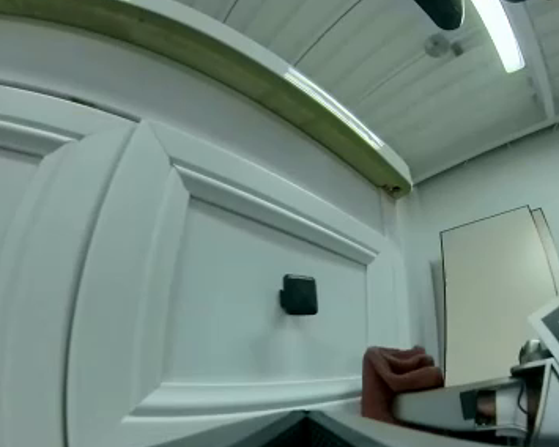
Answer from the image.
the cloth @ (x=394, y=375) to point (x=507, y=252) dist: 218 cm
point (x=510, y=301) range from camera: 124 cm
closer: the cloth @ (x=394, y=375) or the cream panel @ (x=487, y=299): The cloth
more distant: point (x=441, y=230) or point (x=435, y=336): Point (x=441, y=230)
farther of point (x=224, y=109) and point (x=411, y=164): Point (x=411, y=164)
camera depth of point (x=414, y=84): 199 cm
